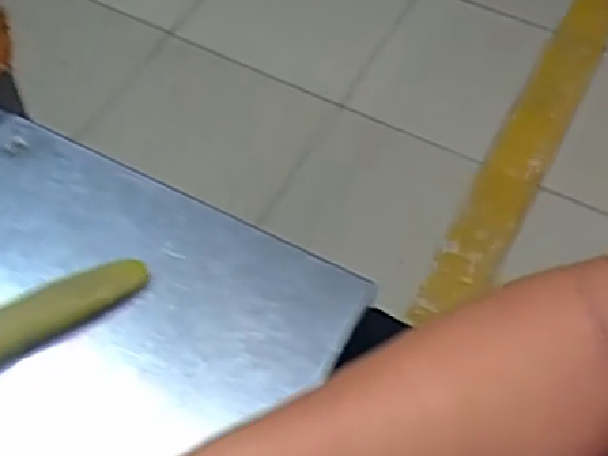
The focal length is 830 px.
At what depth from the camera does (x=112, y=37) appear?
1609 millimetres

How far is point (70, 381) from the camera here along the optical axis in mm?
513

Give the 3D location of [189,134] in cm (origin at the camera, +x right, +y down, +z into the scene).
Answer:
(-23.7, -19.5, 171.4)

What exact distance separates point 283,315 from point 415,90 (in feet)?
4.792

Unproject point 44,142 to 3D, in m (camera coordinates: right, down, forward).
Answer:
(-0.191, -0.063, 0.601)

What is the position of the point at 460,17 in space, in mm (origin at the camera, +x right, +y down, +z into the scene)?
(332, -449, 1788)

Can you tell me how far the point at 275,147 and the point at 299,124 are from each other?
0.252 ft

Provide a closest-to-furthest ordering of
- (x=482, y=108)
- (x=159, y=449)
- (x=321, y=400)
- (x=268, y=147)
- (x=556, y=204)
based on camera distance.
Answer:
(x=321, y=400) → (x=159, y=449) → (x=556, y=204) → (x=268, y=147) → (x=482, y=108)

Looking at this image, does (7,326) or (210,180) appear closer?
(7,326)

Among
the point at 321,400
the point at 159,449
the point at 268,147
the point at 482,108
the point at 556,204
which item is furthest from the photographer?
the point at 482,108

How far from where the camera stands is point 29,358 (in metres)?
0.511

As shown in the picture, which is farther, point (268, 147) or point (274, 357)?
point (268, 147)

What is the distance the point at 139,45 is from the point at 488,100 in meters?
0.798

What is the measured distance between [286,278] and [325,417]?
0.198 meters

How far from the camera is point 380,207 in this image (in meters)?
1.769

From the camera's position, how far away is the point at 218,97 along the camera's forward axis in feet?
5.462

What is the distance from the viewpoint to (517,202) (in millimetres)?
1473

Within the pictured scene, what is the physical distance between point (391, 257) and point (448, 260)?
421mm

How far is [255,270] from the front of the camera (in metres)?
0.546

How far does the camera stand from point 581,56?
1.729 m

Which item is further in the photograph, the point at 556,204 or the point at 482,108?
the point at 482,108

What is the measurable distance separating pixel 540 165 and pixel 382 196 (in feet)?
1.071

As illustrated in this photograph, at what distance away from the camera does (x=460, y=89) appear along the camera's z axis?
6.228ft
